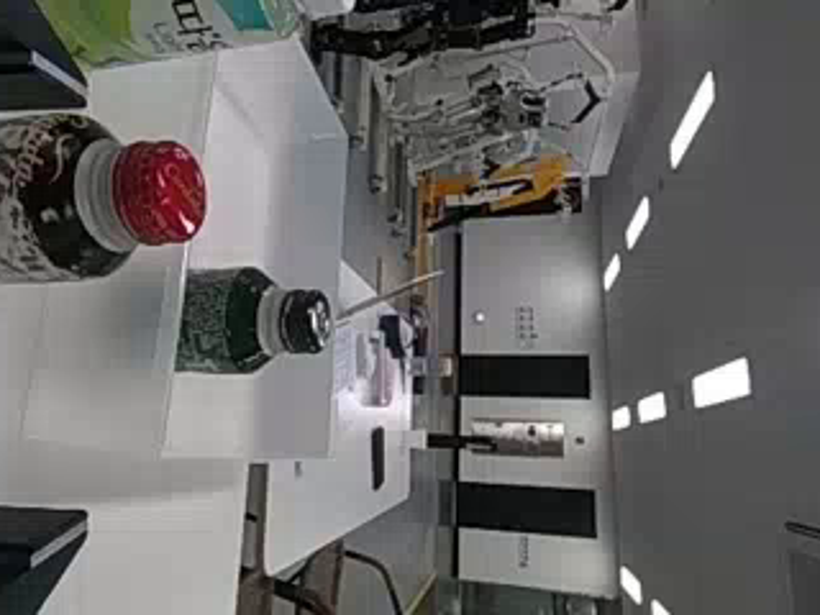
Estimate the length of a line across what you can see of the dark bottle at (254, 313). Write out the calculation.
Actual size ≈ 5.5 cm
Edge pixels: (254, 270), (254, 370)
Apparent size = 370 - 270 = 100 px
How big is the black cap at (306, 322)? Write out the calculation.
Actual size ≈ 3.3 cm
Edge pixels: (306, 290), (306, 352)
Apparent size = 352 - 290 = 62 px
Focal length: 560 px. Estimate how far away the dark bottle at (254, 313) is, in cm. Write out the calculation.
Depth = focal length × actual size / apparent size = 560 × 5.5 / 100 = 30.8 cm
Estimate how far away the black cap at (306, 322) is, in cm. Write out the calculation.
Depth = focal length × actual size / apparent size = 560 × 3.3 / 62 = 29.8 cm
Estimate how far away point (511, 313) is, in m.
7.132
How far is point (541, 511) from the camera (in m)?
6.914
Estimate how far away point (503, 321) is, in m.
7.104
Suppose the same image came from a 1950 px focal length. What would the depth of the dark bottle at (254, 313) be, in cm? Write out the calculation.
Depth = focal length × actual size / apparent size = 1950 × 5.5 / 100 = 107.2 cm
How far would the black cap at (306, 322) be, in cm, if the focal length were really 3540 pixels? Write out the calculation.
Depth = focal length × actual size / apparent size = 3540 × 3.3 / 62 = 188.4 cm
